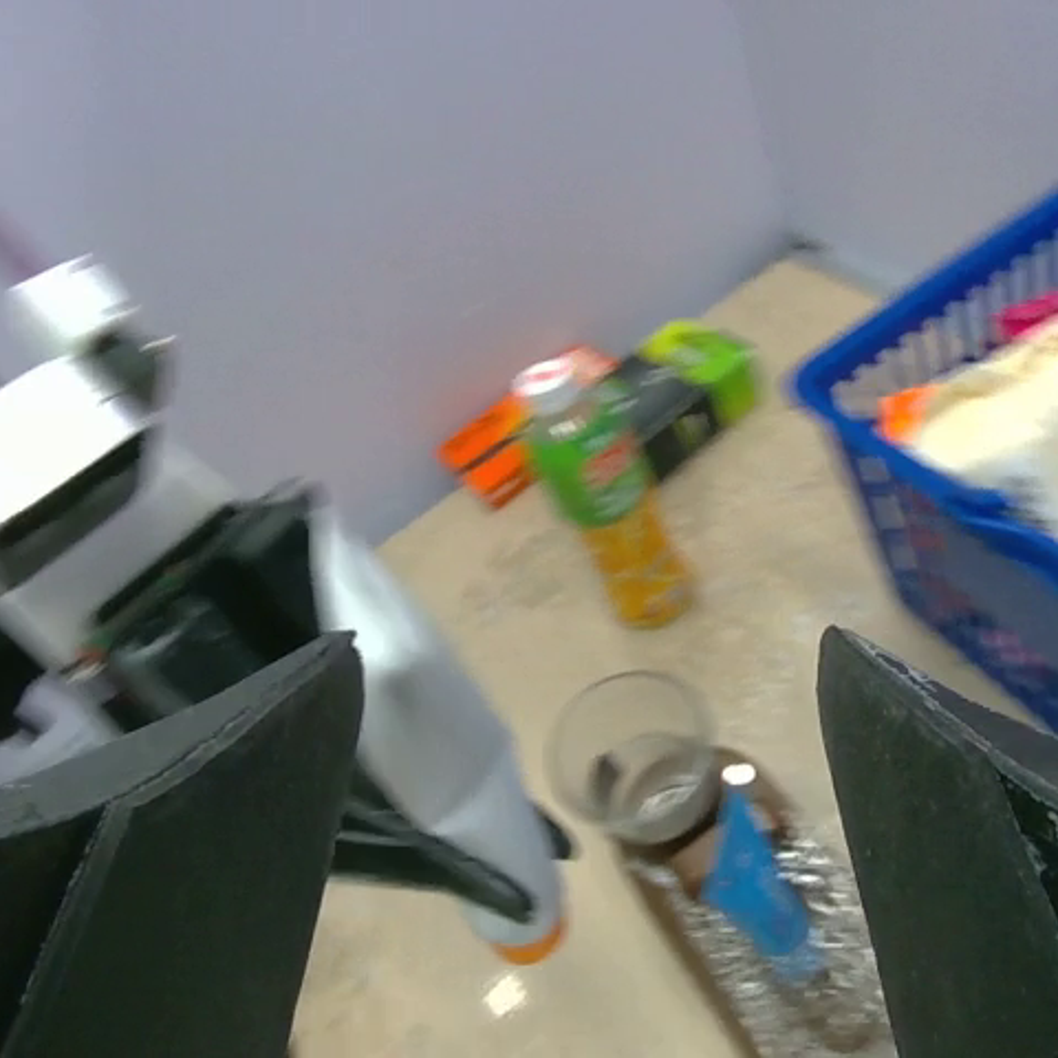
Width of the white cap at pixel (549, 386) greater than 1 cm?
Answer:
Yes
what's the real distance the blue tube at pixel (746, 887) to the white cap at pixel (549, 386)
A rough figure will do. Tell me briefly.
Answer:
About 28 cm, straight-line.
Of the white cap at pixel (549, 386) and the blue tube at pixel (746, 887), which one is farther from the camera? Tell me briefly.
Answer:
The white cap is further.
